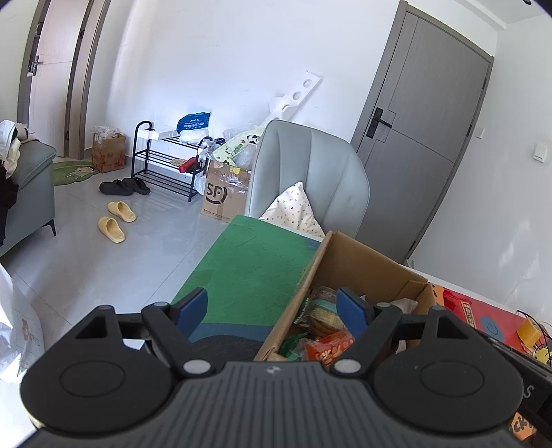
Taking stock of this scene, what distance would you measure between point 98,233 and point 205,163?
898 mm

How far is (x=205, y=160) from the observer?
1.743m

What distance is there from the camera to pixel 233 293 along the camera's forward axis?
1.042ft

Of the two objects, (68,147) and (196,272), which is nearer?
(196,272)

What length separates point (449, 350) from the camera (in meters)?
0.057

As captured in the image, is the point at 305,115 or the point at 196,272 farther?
the point at 305,115

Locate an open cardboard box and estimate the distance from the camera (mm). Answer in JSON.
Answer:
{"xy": [362, 255], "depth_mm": 307}

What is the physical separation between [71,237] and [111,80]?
5.235 ft

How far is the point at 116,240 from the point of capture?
1.314 m

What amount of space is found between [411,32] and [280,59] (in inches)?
39.54

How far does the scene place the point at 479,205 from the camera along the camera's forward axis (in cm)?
121.7

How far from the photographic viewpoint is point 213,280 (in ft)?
1.073

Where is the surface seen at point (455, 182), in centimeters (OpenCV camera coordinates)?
(138.9, -36.8, 156.6)

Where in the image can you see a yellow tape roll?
[528,331]

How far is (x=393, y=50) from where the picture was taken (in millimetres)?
1314

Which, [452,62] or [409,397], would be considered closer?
[409,397]

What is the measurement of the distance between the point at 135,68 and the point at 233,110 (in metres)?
1.067

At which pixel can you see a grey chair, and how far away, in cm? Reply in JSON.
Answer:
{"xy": [311, 179], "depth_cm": 88.6}

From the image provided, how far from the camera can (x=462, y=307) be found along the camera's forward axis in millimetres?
440

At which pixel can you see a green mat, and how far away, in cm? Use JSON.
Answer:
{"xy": [248, 262], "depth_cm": 38.2}

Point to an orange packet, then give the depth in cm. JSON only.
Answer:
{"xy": [331, 348], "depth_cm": 20.8}

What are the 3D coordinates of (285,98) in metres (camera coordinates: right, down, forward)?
(0.091, -0.897, 1.579)
